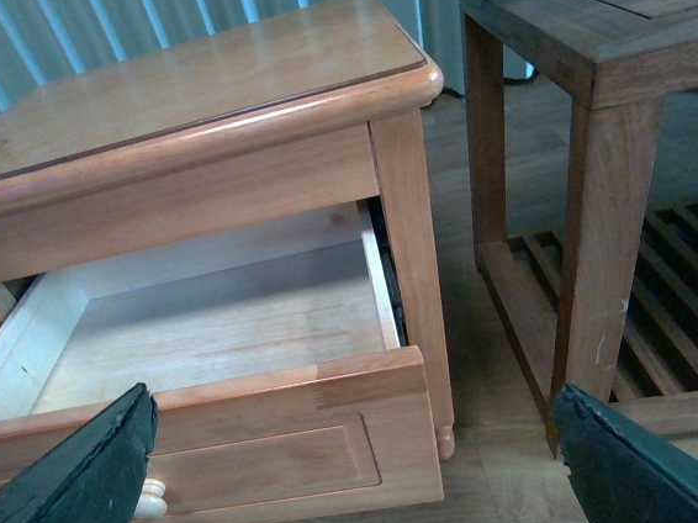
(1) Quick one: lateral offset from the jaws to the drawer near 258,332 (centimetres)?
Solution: Probably 5.3 cm to the left.
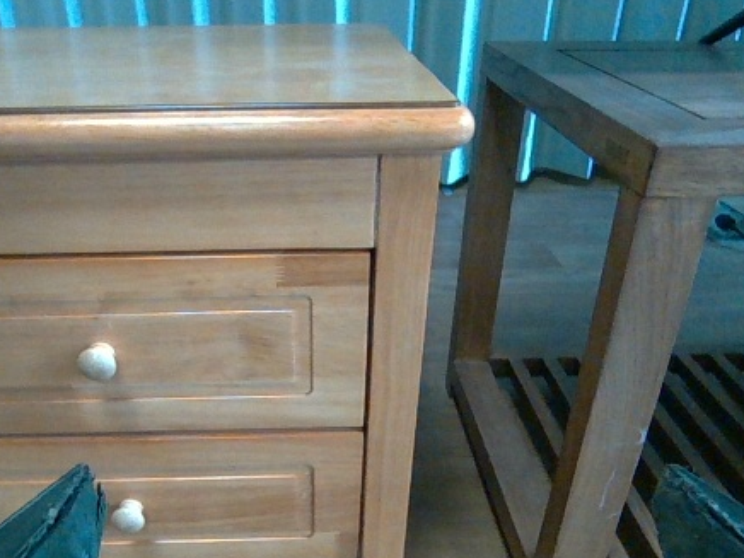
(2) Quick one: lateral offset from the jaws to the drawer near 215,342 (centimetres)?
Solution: Probably 7.2 cm to the left.
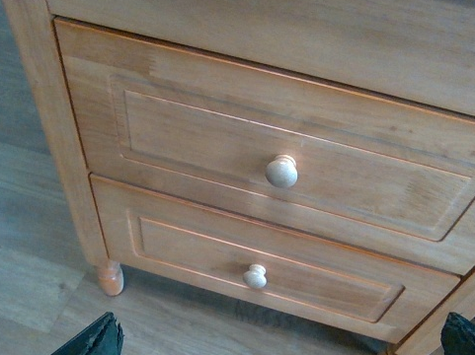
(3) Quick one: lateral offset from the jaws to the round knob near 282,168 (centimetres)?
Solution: Probably 2.3 cm to the right.
